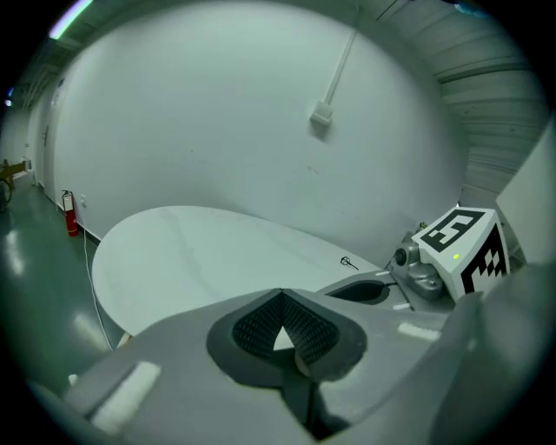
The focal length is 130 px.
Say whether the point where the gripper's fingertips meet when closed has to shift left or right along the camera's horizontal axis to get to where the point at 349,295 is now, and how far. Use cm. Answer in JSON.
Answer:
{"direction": "right", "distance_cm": 7.1}

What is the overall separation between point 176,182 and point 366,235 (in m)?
1.149

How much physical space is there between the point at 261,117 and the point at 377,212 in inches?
32.96

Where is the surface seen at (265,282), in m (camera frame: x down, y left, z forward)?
(0.134, 0.031, 0.286)

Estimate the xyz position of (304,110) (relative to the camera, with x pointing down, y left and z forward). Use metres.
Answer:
(-0.522, -0.116, 0.482)

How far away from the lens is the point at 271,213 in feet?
2.148

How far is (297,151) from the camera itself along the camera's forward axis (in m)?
0.556

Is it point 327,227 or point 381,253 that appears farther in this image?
point 381,253

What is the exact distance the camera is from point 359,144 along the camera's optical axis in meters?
0.555

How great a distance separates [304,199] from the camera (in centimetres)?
64.4

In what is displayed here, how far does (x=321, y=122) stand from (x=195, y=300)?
29.58 inches

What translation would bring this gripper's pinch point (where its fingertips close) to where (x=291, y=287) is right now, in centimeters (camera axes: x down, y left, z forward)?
(10.0, -2.2, 19.0)

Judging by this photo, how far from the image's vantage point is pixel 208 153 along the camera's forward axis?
51.9 cm

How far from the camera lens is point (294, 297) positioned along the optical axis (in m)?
0.094

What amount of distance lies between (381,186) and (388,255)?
602mm

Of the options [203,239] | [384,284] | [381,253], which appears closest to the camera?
[384,284]

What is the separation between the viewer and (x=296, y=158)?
56.7 centimetres

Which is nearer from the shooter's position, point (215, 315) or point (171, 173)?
point (215, 315)

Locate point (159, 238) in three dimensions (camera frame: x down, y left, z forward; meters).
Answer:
(0.035, 0.300, 0.260)

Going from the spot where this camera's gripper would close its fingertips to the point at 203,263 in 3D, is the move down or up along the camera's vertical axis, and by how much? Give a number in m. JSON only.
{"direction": "down", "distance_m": 0.034}

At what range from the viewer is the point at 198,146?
500mm

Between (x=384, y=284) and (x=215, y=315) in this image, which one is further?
(x=384, y=284)

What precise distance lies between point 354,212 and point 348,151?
13.30 inches

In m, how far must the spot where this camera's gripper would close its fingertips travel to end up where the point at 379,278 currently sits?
0.102

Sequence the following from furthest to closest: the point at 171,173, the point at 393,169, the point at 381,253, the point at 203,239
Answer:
the point at 381,253 > the point at 393,169 > the point at 171,173 > the point at 203,239

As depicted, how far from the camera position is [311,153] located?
0.562 meters

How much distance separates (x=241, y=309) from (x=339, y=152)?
0.720m
